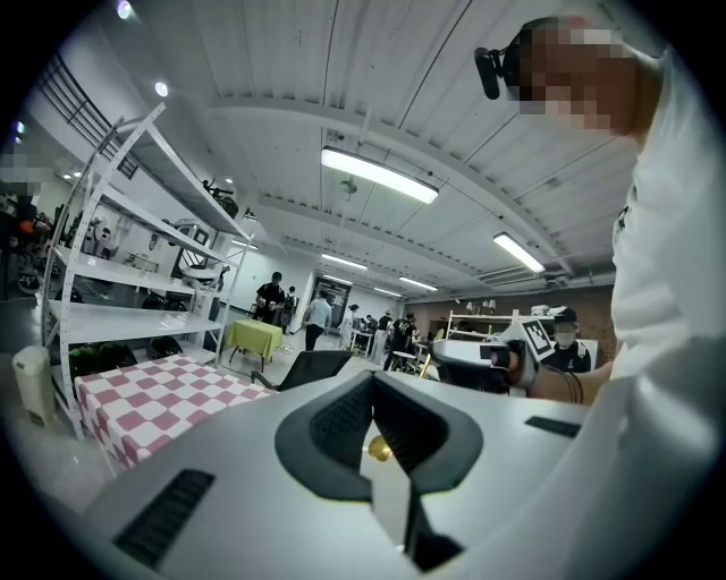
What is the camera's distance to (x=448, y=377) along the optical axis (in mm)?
205

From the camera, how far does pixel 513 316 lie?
2.782m

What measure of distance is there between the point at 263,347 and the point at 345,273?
2900 millimetres

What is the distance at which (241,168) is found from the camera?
6.211 ft

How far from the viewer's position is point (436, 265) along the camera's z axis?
13.462 feet

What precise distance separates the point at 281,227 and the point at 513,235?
192.15 inches

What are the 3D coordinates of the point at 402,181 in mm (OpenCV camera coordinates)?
(353, -1034, 1481)

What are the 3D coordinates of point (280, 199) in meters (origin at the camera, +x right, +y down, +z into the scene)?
(-1.602, -1.685, 2.846)

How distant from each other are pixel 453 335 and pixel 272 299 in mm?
4609

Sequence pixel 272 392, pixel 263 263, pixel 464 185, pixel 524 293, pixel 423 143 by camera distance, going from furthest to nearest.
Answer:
1. pixel 263 263
2. pixel 524 293
3. pixel 464 185
4. pixel 423 143
5. pixel 272 392

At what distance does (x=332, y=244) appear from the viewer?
14.633ft

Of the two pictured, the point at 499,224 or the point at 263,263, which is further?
the point at 263,263

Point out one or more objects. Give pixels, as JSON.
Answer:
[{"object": "table", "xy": [148, 403]}]

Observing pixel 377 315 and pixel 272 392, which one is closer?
pixel 272 392

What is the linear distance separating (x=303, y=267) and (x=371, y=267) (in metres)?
1.898

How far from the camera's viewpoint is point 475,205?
6.195ft

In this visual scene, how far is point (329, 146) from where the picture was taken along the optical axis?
129.6cm

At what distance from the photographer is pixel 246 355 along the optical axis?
272.3cm
